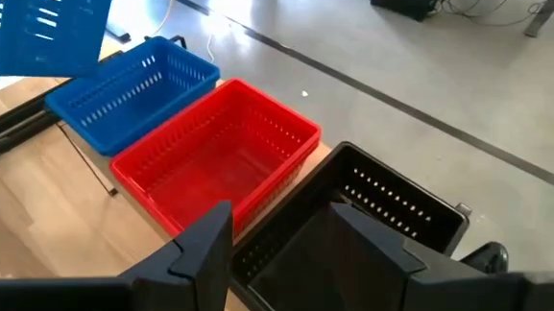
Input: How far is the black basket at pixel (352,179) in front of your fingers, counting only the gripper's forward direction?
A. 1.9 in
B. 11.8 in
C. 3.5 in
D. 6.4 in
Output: D.
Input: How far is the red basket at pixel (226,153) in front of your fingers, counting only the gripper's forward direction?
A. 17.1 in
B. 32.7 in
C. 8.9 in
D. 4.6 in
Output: C.
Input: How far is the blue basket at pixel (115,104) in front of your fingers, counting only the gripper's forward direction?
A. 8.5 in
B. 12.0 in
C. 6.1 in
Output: B.
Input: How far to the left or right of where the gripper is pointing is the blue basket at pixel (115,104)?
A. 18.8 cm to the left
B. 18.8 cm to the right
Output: A.
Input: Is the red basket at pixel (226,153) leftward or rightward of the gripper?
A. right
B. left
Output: B.
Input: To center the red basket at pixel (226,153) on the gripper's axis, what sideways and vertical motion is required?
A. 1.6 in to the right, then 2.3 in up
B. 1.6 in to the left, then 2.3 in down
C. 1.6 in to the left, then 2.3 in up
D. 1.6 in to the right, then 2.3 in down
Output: B.
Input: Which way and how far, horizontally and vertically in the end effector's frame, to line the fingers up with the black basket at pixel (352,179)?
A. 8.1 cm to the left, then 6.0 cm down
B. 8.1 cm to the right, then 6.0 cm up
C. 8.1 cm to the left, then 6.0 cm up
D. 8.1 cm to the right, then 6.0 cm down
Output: D.
